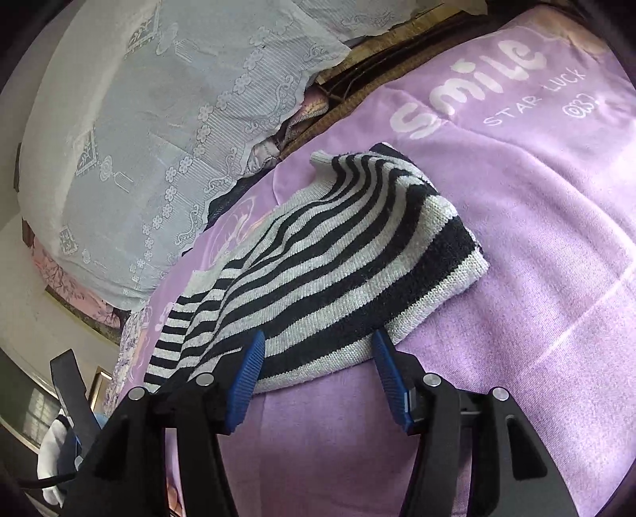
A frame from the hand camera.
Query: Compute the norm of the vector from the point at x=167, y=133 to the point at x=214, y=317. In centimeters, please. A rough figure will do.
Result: The real-world distance between the point at x=167, y=133 and the point at x=214, y=317 is approximately 56cm.
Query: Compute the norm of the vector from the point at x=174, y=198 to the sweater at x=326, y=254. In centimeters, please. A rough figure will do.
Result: The real-world distance between the point at x=174, y=198 and the sweater at x=326, y=254 is approximately 65cm.
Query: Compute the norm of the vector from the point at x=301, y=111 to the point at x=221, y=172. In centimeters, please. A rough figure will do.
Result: The real-world distance between the point at x=301, y=111 and the point at x=221, y=172 is approximately 27cm.
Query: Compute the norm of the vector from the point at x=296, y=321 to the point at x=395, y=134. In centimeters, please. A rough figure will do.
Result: The real-world distance between the point at x=296, y=321 and the point at x=395, y=134 is approximately 21cm.
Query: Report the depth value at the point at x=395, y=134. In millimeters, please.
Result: The point at x=395, y=134 is at a depth of 219mm.
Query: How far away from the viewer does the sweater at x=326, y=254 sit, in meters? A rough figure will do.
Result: The sweater at x=326, y=254 appears at a camera distance of 0.17m.
